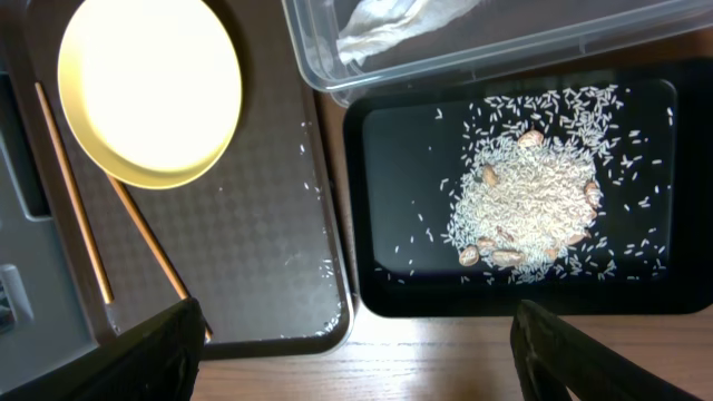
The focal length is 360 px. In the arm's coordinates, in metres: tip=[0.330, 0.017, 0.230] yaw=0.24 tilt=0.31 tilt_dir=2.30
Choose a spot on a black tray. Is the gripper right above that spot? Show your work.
Black tray: at (394, 174)
Spot straight below the gripper: (394, 197)
Gap right in the image ≈ 0.000 m
Gap up in the image ≈ 0.022 m
Image right, in the arm's axes = (cos(yaw), sin(yaw)) = (cos(0.24), sin(0.24)) = (0.971, 0.238)
Image up, in the arm's axes = (-sin(yaw), cos(yaw)) = (-0.238, 0.971)
Move = gap right * image right + gap up * image up = 0.000 * (0.971, 0.238) + 0.022 * (-0.238, 0.971) = (-0.005, 0.021) m
New position = tip + move = (0.330, 0.017) + (-0.005, 0.021) = (0.325, 0.038) m
Length of the move = sqrt((-0.005)^2 + 0.021^2) = 0.022 m
Lined up (within 0.02 m)? 0.022 >= 0.02, so no
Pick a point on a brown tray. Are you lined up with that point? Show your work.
Brown tray: at (243, 224)
Spot straight below the gripper: (394, 197)
Gap right in the image ≈ -0.148 m
Gap up in the image ≈ -0.031 m
Image right, in the arm's axes = (cos(yaw), sin(yaw)) = (cos(0.24), sin(0.24)) = (0.971, 0.238)
Image up, in the arm's axes = (-sin(yaw), cos(yaw)) = (-0.238, 0.971)
Move = gap right * image right + gap up * image up = -0.148 * (0.971, 0.238) + (-0.031) * (-0.238, 0.971) = (-0.136, -0.065) m
New position = tip + move = (0.330, 0.017) + (-0.136, -0.065) = (0.194, -0.048) m
Length of the move = sqrt((-0.136)^2 + (-0.065)^2) = 0.151 m
Lined up (within 0.02 m)? 0.151 >= 0.02, so no
